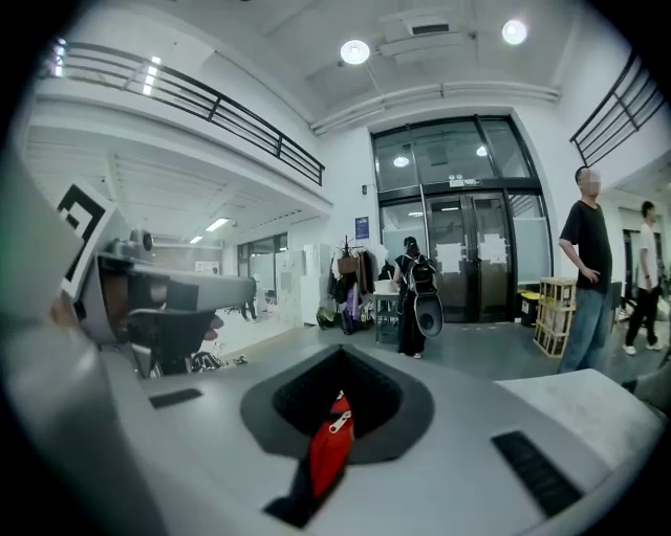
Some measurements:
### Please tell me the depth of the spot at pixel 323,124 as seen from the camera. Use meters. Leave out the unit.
3.1

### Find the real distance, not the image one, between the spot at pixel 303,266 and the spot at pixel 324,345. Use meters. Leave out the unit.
1.7

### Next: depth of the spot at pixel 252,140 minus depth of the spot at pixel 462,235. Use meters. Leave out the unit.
-0.5

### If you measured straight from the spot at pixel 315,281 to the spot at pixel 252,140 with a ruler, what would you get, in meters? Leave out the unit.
2.7

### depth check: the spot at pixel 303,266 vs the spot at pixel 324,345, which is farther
spot at pixel 303,266

